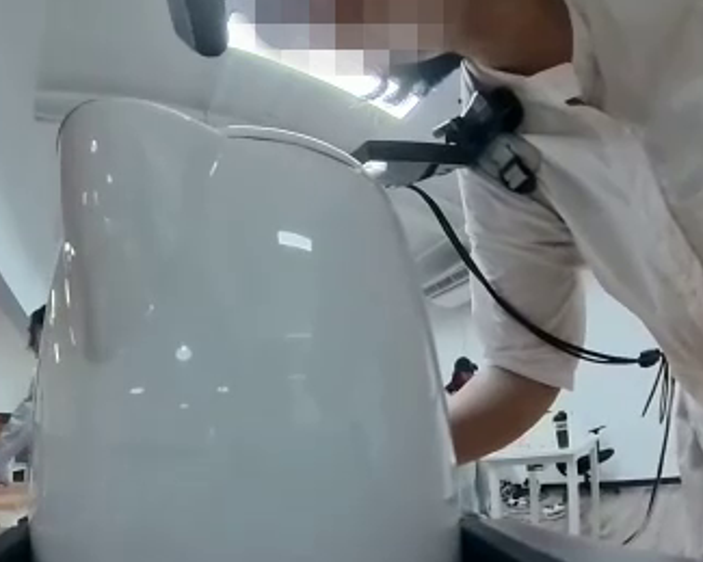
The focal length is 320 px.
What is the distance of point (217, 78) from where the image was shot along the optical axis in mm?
2394

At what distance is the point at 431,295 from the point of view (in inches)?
212.93

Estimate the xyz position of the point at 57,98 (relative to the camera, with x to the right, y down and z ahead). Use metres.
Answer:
(-2.034, -1.592, 1.811)

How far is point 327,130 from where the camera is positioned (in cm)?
307.9

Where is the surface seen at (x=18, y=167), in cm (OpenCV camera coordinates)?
(-234.5, -107.5, 168.8)

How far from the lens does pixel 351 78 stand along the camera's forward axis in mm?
1952

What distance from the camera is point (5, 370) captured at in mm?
2531

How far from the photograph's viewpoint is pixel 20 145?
166.8cm

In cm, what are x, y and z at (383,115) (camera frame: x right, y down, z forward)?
(34.0, -150.4, 307.4)

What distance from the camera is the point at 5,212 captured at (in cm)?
152.1

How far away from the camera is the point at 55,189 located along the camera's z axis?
2.467m

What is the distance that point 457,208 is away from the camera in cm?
433.5
